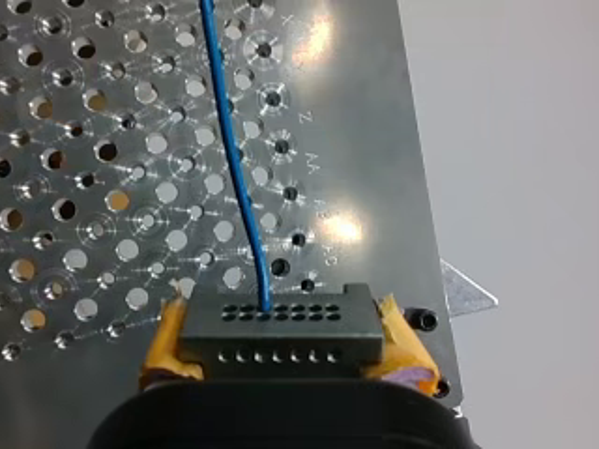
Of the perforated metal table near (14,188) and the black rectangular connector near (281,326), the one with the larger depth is the perforated metal table.
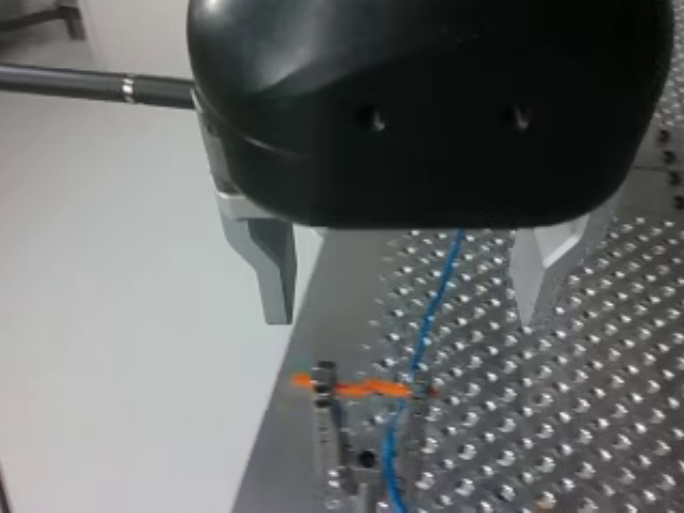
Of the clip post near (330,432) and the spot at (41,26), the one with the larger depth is the spot at (41,26).
